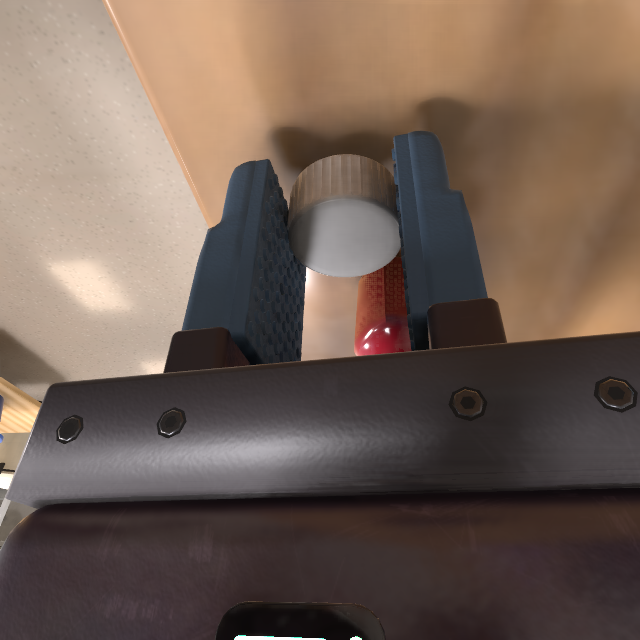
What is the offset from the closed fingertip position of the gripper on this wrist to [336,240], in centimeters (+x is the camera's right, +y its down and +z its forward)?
(-0.2, 1.1, -0.6)

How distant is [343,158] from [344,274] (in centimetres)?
3.2

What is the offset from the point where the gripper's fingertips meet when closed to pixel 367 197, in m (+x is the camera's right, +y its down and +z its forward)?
(0.005, 0.002, -0.017)

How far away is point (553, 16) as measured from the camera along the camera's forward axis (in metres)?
0.102

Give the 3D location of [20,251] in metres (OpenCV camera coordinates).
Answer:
(-0.885, -0.202, 1.380)

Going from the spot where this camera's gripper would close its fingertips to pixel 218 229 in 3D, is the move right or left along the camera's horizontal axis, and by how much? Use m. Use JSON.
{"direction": "left", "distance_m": 0.029}

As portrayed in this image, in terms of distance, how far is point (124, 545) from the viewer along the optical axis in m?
0.061

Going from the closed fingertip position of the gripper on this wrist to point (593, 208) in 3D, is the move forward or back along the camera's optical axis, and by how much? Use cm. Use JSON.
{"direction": "forward", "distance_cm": 2.0}

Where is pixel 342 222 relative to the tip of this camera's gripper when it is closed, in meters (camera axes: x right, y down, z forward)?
(-0.001, 0.007, -0.011)

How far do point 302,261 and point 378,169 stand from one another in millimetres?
31

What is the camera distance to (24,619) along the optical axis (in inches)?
2.31

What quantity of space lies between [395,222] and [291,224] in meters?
0.026

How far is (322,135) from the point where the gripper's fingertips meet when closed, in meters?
0.020

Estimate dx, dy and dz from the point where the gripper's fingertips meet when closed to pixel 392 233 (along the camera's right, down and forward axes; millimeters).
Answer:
(12, 9, -9)

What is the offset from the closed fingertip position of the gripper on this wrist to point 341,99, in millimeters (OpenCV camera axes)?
(-1, -25, -8)

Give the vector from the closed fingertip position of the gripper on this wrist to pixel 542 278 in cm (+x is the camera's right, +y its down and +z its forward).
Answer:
(7.7, 1.6, 4.9)

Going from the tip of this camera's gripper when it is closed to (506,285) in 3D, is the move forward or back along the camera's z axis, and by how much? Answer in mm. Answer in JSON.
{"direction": "forward", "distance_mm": 53}

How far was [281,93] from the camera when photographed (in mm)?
119

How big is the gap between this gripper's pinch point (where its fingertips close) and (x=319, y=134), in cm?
2.1

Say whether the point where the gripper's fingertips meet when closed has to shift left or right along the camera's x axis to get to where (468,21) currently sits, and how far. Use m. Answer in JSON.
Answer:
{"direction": "right", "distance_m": 0.026}
